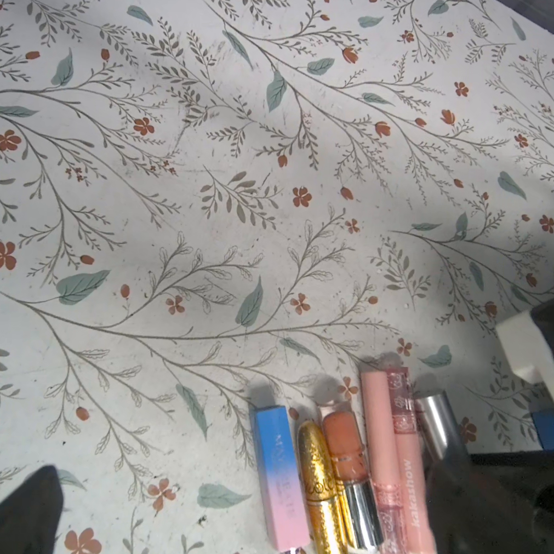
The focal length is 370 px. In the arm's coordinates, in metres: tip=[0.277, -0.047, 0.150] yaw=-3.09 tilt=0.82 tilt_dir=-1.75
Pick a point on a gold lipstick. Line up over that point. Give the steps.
Gold lipstick: at (315, 464)
Going straight down, the gripper lands at: (187, 438)
Error right in the image ≈ 0.074 m
Error up in the image ≈ -0.014 m
Image right, in the arm's axes = (cos(yaw), sin(yaw)) = (cos(-3.09), sin(-3.09)) = (-0.999, -0.052)
Image up, in the arm's axes = (-sin(yaw), cos(yaw)) = (0.052, -0.999)
Move = error right · image right + error up · image up = 0.074 · (-0.999, -0.052) + (-0.014) · (0.052, -0.999) = (-0.075, 0.010) m
New position = tip + move = (0.277, -0.047) + (-0.075, 0.010) = (0.202, -0.037) m
Length of the move = √((-0.075)² + 0.010²) = 0.076 m
Lined up already (within 0.02 m)? 0.076 ≥ 0.02, so no
